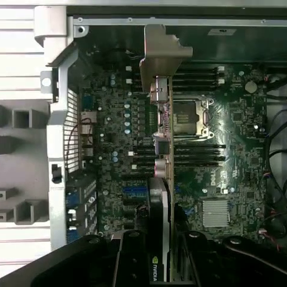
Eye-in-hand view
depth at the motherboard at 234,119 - 393 mm
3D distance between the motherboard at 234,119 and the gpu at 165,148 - 286 mm
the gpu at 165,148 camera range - 147 mm
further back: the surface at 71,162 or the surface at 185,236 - the surface at 71,162
